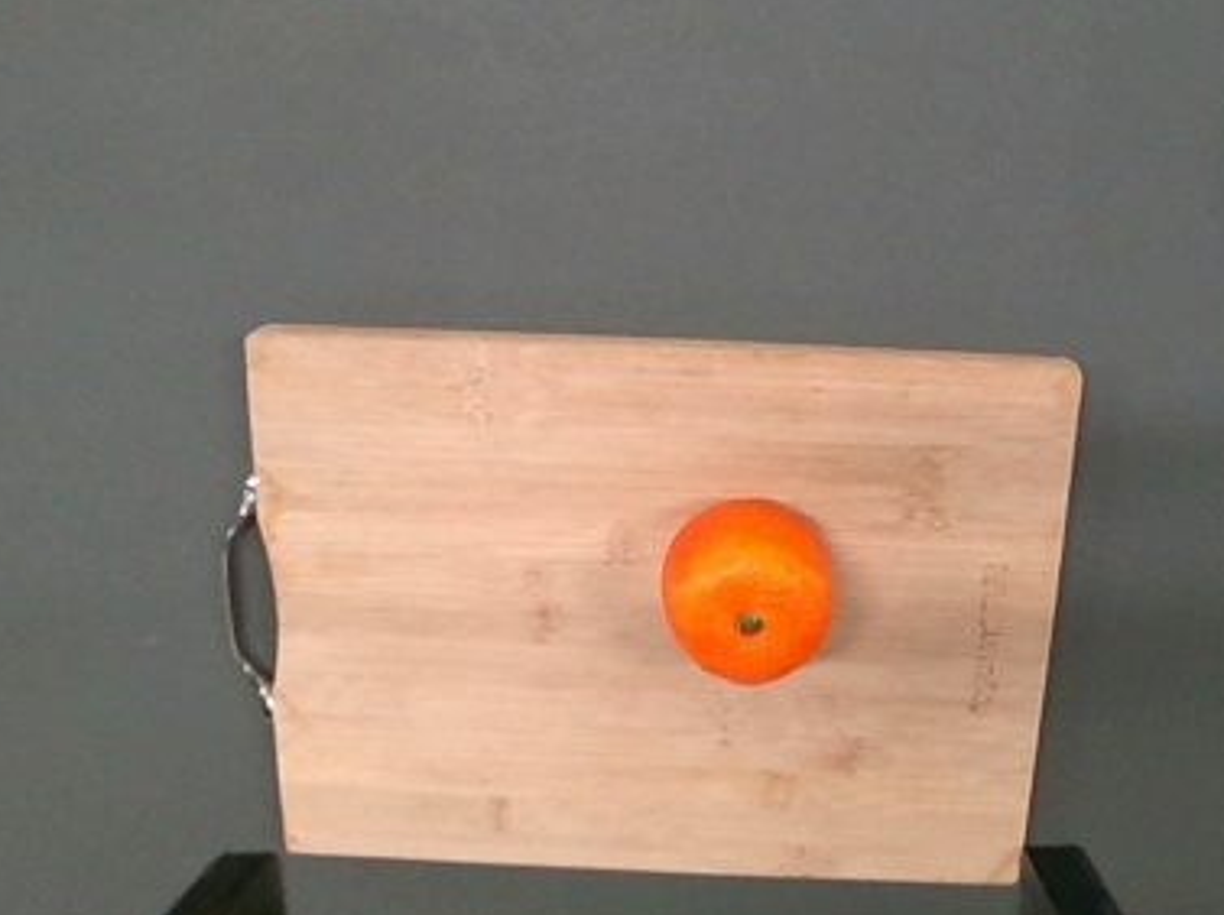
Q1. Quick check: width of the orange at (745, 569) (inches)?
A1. Around 2.5 in

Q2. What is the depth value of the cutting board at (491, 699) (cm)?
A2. Around 54.1 cm

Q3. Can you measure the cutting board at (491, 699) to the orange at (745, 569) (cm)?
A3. Around 14.8 cm

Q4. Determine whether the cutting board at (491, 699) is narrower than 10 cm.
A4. Nope

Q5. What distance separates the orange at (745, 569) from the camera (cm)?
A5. Around 46.1 cm

